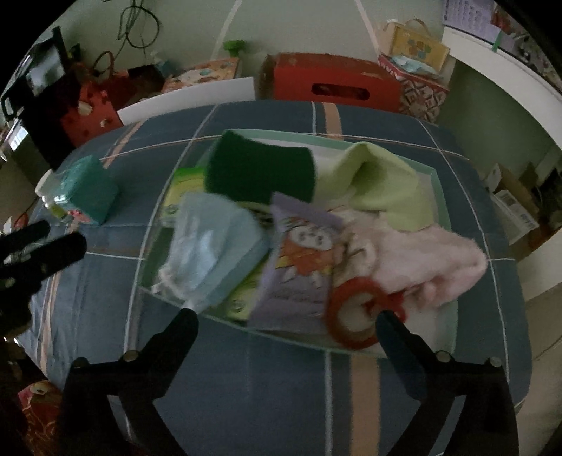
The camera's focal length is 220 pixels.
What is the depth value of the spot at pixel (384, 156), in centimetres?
Close to 17.5 centimetres.

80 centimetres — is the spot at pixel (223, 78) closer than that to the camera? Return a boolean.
true

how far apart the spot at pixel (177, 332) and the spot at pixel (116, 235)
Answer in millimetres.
Estimated: 239 millimetres.

